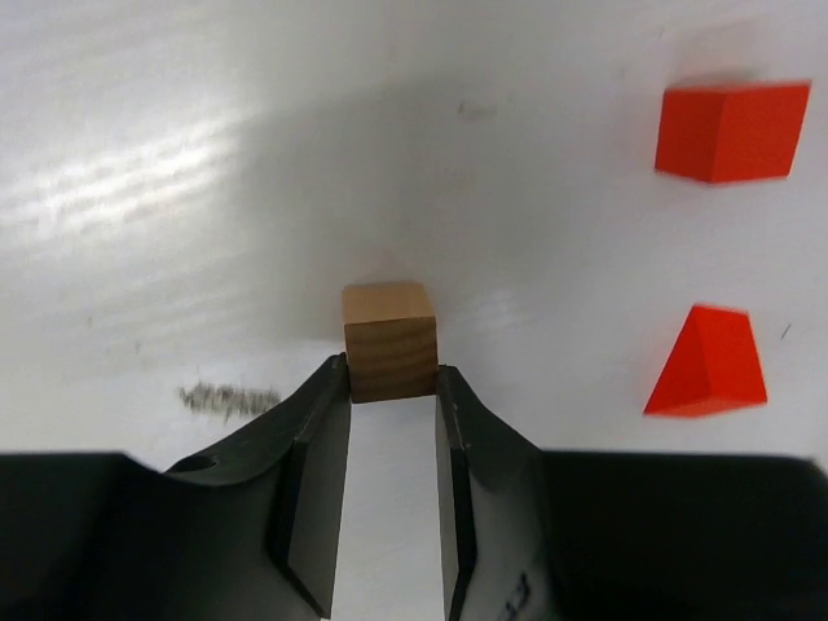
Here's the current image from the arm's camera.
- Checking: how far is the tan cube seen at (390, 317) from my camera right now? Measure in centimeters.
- 13.3 cm.
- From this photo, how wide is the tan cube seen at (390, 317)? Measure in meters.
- 0.024 m.
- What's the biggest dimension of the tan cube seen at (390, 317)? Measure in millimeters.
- 35 mm.
